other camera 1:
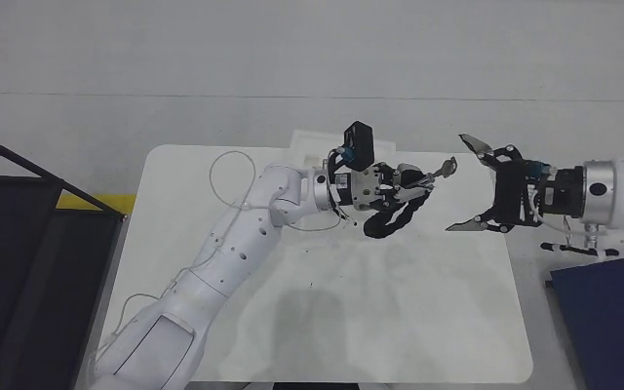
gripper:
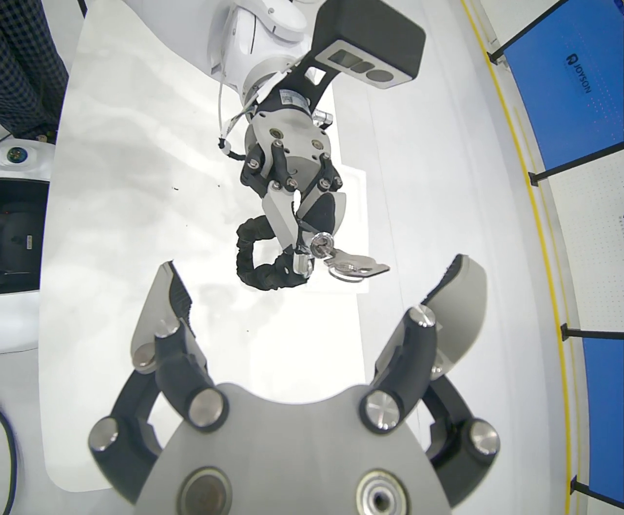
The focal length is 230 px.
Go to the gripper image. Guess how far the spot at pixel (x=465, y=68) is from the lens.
2174 millimetres.

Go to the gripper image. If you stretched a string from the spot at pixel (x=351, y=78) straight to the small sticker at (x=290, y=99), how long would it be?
1741 millimetres.

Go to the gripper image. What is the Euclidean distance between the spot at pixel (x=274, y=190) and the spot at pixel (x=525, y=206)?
2926 millimetres.

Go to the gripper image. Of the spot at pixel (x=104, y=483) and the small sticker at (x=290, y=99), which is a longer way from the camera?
The spot at pixel (x=104, y=483).

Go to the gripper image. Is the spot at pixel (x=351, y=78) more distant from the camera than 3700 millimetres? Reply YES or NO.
NO.

